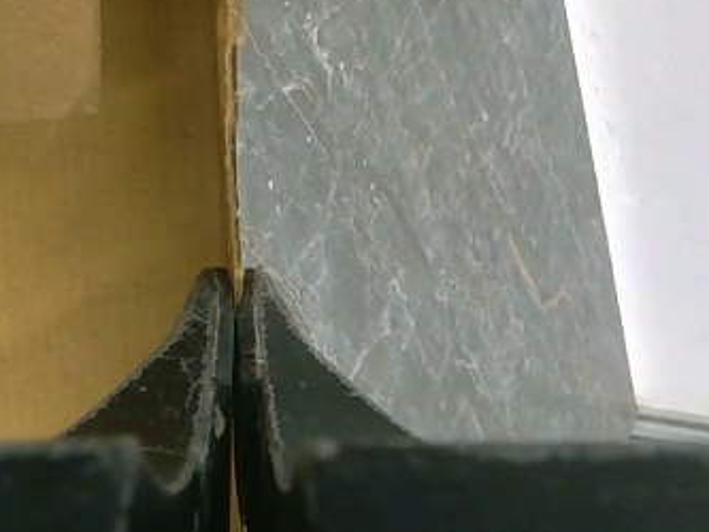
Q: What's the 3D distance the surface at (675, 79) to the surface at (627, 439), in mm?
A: Looks like 317 millimetres.
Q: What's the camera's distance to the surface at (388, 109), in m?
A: It's 0.412 metres away.
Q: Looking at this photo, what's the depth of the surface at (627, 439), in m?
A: About 0.769 metres from the camera.
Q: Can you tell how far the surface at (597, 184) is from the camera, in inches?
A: The camera is 26.7 inches from the surface at (597, 184).
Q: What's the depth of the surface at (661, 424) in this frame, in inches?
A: 32.0 inches.
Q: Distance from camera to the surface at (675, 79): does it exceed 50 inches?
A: no
